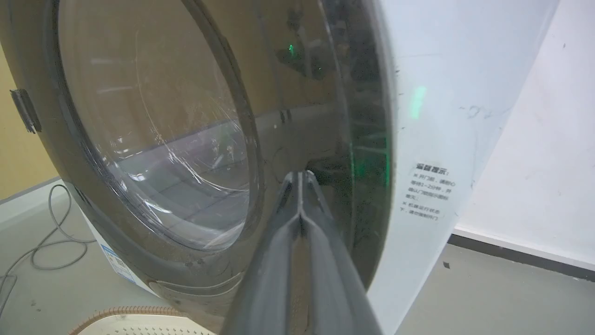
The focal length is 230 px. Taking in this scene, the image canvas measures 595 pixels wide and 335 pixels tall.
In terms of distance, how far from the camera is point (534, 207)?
0.611 m

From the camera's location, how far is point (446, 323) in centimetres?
54.1

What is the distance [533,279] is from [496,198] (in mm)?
301

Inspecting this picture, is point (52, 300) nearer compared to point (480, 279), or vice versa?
point (52, 300)

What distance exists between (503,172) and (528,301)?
1.228 feet

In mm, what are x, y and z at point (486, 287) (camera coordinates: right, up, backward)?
(553, -350, -633)

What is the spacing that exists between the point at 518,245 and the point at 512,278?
0.338 ft

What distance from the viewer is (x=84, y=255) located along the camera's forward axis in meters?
0.636

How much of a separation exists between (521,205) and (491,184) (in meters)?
0.111

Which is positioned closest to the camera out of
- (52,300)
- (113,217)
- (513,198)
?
(113,217)

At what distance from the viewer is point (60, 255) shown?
0.626 m

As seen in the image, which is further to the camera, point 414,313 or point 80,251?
point 80,251

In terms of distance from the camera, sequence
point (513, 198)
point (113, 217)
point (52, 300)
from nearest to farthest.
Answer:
point (113, 217) → point (52, 300) → point (513, 198)

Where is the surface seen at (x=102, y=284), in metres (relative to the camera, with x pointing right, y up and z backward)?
(-0.497, -0.305, -0.565)

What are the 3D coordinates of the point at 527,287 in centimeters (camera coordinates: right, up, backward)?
(68.6, -35.9, -63.2)

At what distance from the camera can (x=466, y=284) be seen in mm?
639

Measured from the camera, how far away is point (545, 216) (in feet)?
2.011

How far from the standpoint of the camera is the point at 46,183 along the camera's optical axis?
0.831 meters

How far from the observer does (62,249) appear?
64.7cm

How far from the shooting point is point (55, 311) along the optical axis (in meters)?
0.494

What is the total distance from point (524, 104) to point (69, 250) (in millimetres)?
1277

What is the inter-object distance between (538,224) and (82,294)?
125.1cm

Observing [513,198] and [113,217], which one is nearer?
[113,217]
